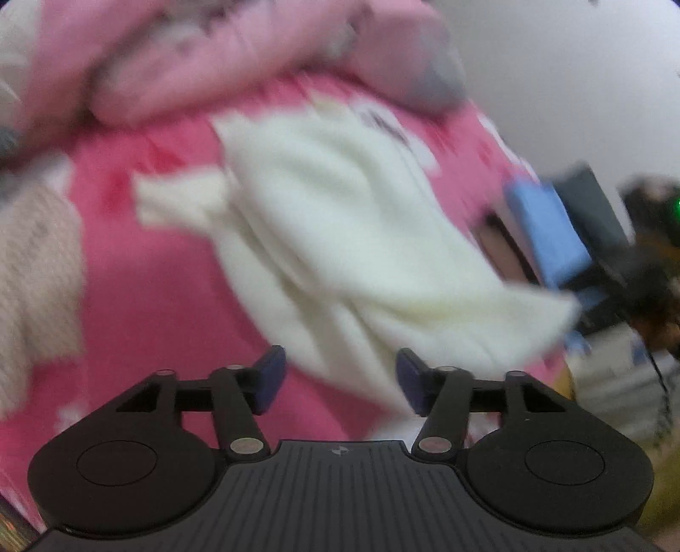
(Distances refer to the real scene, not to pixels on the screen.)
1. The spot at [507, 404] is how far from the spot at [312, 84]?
67.3 cm
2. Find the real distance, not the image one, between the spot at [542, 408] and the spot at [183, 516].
9.7 cm
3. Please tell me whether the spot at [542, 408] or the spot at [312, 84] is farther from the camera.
The spot at [312, 84]
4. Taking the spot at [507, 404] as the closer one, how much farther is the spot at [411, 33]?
40.6 cm
